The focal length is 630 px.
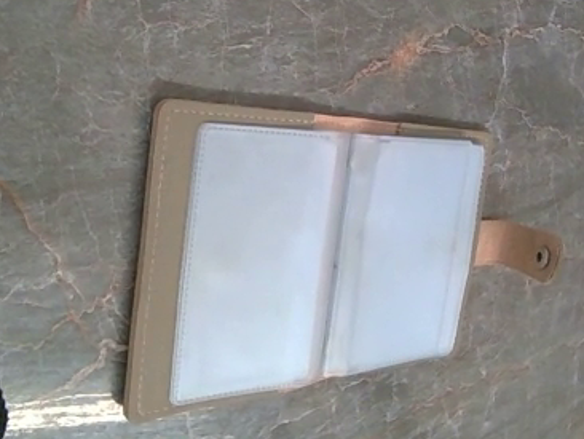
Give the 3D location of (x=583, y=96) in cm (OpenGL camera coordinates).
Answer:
(15.0, 6.3, -31.5)

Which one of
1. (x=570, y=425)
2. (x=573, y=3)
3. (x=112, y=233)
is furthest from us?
(x=570, y=425)

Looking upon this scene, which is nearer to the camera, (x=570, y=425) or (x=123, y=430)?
(x=123, y=430)

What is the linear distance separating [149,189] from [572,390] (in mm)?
295

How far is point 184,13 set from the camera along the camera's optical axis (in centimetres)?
18.8

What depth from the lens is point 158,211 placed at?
0.20 metres

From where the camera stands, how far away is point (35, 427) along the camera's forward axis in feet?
0.64

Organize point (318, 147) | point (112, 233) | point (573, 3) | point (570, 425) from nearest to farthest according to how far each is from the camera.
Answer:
point (112, 233)
point (318, 147)
point (573, 3)
point (570, 425)

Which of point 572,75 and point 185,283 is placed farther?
point 572,75

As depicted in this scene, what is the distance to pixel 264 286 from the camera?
22.2 centimetres

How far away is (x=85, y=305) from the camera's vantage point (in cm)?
19.5

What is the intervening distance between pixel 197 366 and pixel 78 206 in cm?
6.8

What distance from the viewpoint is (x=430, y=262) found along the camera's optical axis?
0.26m

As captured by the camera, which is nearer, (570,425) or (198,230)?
(198,230)

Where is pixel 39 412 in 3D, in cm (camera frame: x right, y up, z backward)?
(-7.6, -5.8, -19.5)

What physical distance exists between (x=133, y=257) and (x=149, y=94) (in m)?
0.05

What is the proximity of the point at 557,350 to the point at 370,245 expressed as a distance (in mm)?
174

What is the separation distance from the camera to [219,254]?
212 mm

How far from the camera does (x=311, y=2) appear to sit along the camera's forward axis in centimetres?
21.2

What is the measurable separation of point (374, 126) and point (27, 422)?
15.4 cm

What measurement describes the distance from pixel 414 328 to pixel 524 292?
0.09 metres

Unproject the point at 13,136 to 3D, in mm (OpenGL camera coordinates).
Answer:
(-76, 23, -171)

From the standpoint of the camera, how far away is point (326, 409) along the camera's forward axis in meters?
0.26
